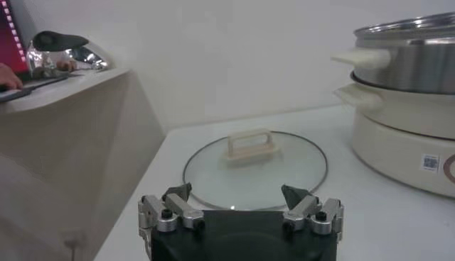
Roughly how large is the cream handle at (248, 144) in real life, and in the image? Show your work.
Actual size ≈ 8.6 cm
Edges: (228, 148), (271, 140)
Size in the image = √((271 − 228)² + (148 − 140)²) = 44 px
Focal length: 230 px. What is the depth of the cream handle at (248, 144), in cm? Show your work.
Depth = focal length × actual size / size in the image = 230 × 8.6 / 44 = 45.0 cm
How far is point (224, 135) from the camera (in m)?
0.607
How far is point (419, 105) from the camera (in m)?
0.287
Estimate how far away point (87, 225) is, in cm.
86.5
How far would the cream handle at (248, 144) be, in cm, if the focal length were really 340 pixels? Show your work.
Depth = focal length × actual size / size in the image = 340 × 8.6 / 44 = 66.5 cm
